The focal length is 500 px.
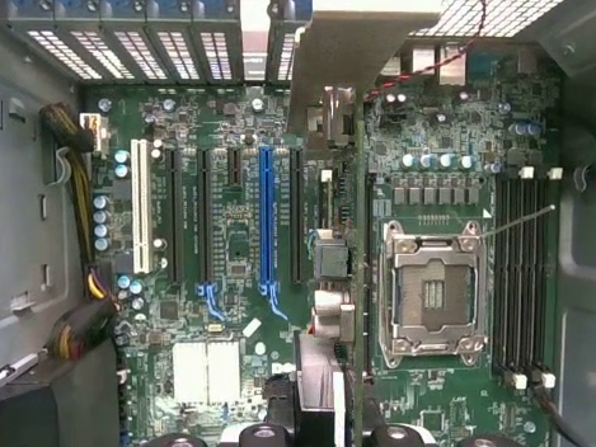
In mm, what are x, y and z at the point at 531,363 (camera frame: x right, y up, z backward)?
(167, -101, -354)

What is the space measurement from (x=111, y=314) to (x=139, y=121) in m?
0.129

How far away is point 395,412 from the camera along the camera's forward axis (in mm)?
348

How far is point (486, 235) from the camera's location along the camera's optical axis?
0.351 m

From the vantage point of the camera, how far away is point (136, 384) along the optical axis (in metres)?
0.336

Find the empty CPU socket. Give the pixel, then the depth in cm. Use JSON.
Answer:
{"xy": [433, 290], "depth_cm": 34.8}

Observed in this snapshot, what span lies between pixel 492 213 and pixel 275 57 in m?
0.185

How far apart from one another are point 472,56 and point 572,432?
263 mm

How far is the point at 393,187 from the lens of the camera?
1.138 feet

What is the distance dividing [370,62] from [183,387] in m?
0.280

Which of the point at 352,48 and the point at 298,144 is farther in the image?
the point at 298,144

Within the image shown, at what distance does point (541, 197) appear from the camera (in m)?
0.353

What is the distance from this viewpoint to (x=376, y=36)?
9.9cm

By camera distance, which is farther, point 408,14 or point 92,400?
point 92,400

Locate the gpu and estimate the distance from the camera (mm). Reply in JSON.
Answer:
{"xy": [334, 79], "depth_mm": 120}

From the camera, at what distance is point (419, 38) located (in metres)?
0.310

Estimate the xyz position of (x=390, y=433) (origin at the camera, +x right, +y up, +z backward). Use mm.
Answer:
(21, -47, -110)

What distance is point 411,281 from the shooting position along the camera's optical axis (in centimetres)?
34.6

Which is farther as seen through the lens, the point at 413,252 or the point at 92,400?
the point at 413,252
